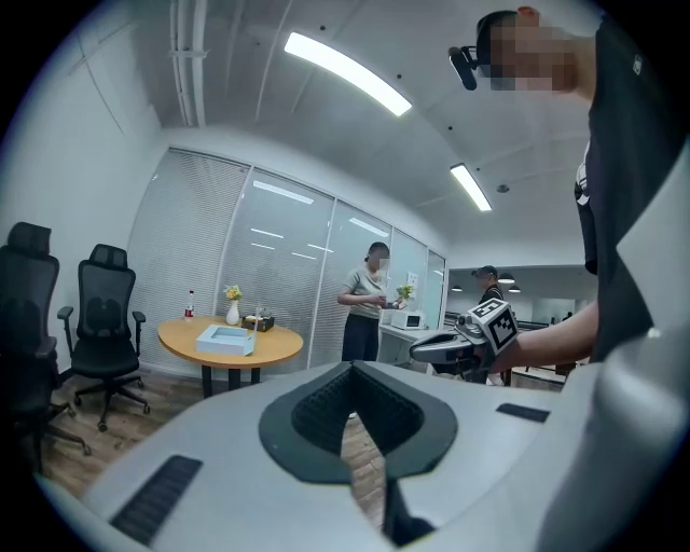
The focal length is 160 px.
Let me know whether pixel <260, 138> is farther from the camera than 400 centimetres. no
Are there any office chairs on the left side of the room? Yes, black ones.
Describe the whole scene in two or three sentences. A wide fisheye view shows an office-like room with glass partitions, blinds and bright ceiling lights. Black office chairs and a round wooden table holding several items are on the left, while a person stands near a counter in the middle and another is further back. On the right, a person in dark clothing is close to the camera, and dark gripper jaws fill the bottom centre.
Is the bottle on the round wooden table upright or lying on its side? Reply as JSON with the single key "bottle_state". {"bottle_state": "upright"}
